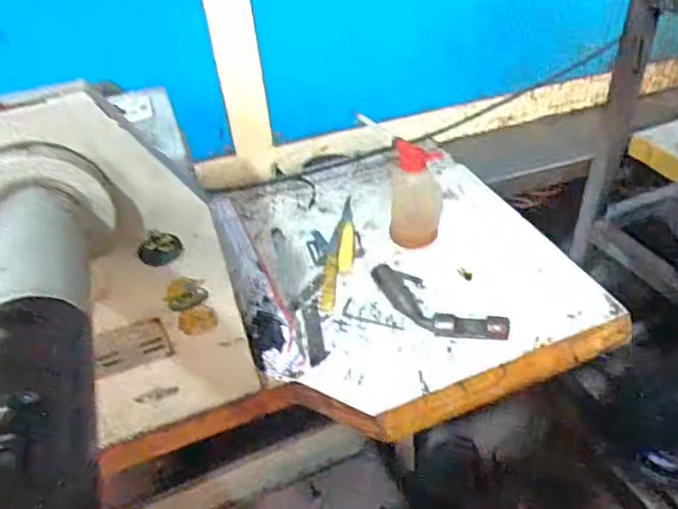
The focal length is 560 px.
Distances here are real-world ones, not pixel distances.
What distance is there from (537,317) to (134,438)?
41.7 centimetres

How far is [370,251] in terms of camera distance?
688 mm

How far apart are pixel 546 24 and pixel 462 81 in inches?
6.75

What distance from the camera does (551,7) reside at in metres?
1.004

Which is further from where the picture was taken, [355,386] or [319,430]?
[319,430]

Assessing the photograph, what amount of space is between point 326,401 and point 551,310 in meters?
0.255

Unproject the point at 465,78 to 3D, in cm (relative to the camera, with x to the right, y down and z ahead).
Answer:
(23.8, -33.0, 106.1)

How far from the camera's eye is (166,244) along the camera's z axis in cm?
41.0

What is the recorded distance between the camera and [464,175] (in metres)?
0.809

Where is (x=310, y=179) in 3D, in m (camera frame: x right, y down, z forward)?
(-0.043, -0.112, 0.843)

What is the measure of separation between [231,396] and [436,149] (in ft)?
1.684

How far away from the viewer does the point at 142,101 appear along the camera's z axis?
56.6 cm

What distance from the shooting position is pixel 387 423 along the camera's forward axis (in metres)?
0.522

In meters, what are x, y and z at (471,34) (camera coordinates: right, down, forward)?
(0.242, -0.400, 1.029)

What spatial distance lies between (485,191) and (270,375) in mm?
411

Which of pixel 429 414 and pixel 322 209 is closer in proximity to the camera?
pixel 429 414

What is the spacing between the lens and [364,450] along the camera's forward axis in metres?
1.239

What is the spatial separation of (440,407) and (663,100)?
91.5cm

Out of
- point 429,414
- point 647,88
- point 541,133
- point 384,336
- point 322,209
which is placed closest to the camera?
point 429,414

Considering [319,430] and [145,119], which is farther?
[319,430]

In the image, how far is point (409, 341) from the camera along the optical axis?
58.0cm

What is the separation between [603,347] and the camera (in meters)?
0.580

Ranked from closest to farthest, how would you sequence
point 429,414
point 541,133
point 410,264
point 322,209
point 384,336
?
point 429,414, point 384,336, point 410,264, point 322,209, point 541,133
